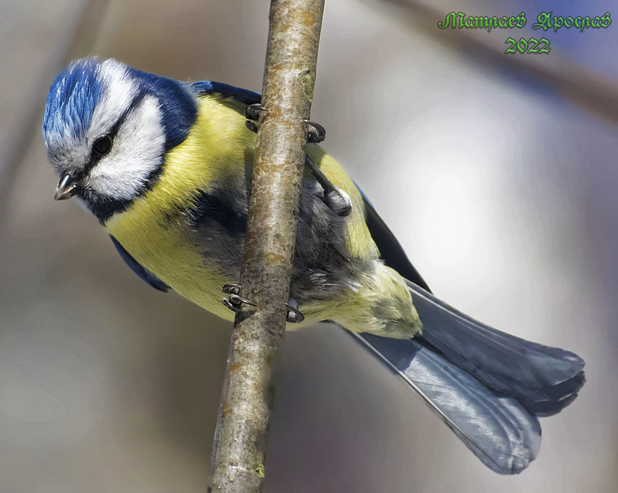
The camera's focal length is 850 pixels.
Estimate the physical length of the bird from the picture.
4.2 in.
